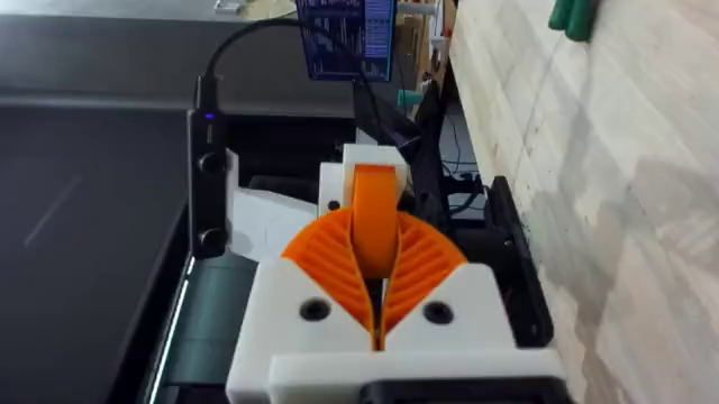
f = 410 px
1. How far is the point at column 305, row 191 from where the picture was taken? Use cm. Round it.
around 37 centimeters
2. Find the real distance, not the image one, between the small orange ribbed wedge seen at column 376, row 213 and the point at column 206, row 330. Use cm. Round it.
around 261 centimeters
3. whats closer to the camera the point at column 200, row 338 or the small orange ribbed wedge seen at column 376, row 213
the small orange ribbed wedge seen at column 376, row 213
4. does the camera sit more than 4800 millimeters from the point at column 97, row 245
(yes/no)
no
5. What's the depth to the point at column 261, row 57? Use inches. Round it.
around 107 inches
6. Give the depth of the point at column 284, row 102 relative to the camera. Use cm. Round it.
around 294 centimeters
